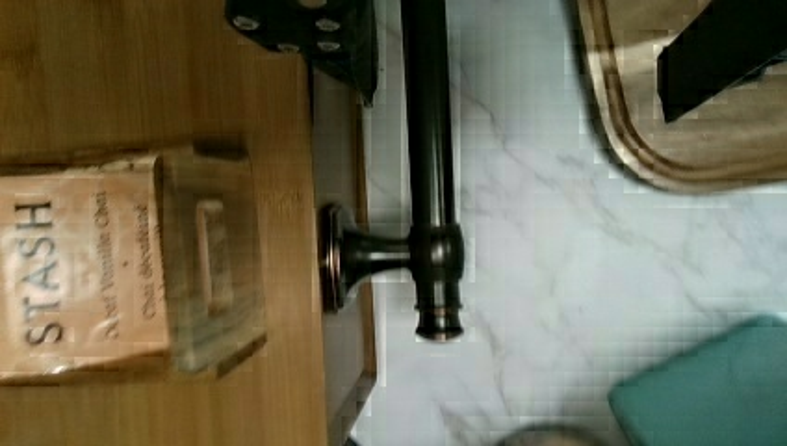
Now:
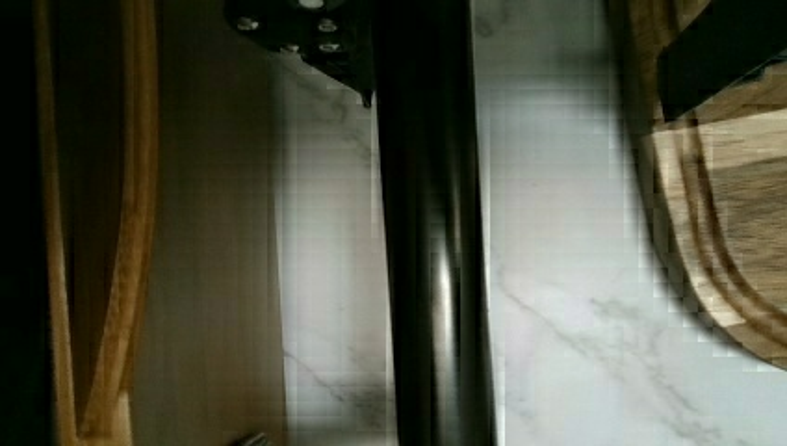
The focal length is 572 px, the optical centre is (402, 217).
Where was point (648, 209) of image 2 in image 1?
[590, 103]
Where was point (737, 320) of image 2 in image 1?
[635, 161]
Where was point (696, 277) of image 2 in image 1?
[612, 137]
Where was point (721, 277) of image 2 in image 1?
[627, 138]
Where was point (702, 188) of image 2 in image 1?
[616, 86]
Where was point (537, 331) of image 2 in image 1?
[525, 175]
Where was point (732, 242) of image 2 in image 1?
[633, 118]
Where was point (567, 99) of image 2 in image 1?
[544, 39]
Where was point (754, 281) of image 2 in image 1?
[646, 140]
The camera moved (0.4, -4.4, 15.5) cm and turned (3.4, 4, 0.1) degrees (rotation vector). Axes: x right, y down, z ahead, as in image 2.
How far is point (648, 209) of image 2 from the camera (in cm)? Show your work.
Match in image 1: (590, 103)
Lens distortion: small
Without the rotation = (590, 103) rotated by (-3.4, -4, -0.1) degrees = (545, 140)
Parallax in x = 545 - 648 = -103 px
Pixels from centre = 545 - 402 = 143 px
Depth = (focal length · move right - pixels from centre · move ahead) / parallax = (572 · 0.4 - 143 · 15.5) / (-103) = (228.8 - 2216.5) / (-103) = -1987.7 / (-103) = 19.3 cm
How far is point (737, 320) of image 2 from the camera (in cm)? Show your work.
Match in image 1: (635, 161)
Lens distortion: small
Without the rotation = (635, 161) rotated by (-3.4, -4, -0.1) degrees = (589, 196)
Parallax in x = 589 - 737 = -148 px
Pixels from centre = 589 - 402 = 187 px
Depth = (focal length · move right - pixels from centre · move ahead) / parallax = (572 · 0.4 - 187 · 15.5) / (-148) = (228.8 - 2898.5) / (-148) = -2669.7 / (-148) = 18.0 cm
